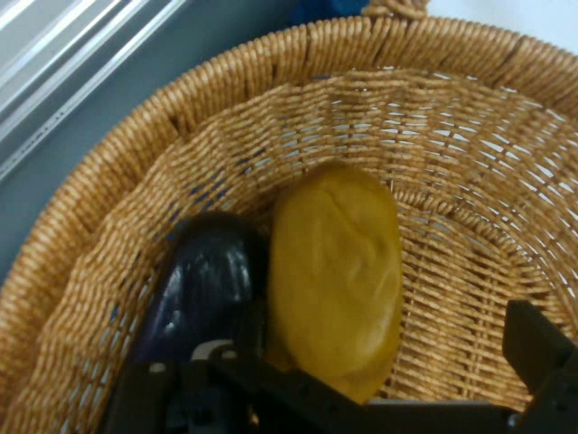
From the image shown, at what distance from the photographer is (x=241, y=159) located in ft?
0.741

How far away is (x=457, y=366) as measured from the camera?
0.762 ft

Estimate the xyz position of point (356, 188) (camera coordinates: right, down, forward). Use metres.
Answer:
(0.024, -0.010, 0.197)

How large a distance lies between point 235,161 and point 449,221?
0.331 ft

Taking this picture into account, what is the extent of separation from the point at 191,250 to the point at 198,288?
0.014 metres

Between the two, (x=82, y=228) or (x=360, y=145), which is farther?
(x=360, y=145)

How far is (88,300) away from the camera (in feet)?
0.644

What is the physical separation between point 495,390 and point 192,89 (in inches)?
6.73

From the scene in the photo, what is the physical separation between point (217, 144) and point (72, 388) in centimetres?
10.3

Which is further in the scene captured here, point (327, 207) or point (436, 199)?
point (436, 199)

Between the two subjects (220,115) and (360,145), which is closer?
(220,115)

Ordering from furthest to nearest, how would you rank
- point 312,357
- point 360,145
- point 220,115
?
point 360,145
point 220,115
point 312,357

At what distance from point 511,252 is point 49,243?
0.619 feet

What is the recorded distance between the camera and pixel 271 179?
0.770 feet

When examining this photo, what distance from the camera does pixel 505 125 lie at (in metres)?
0.226

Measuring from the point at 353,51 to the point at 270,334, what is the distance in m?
0.106

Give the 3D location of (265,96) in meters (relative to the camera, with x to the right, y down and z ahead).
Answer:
(-0.009, -0.046, 0.208)

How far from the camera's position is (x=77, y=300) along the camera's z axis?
190mm

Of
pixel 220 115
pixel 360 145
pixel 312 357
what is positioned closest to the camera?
pixel 312 357

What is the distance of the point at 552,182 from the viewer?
0.763 ft

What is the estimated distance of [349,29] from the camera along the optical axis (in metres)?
0.193

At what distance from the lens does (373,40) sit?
0.197 m

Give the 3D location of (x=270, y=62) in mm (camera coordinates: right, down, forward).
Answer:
(-7, -55, 194)
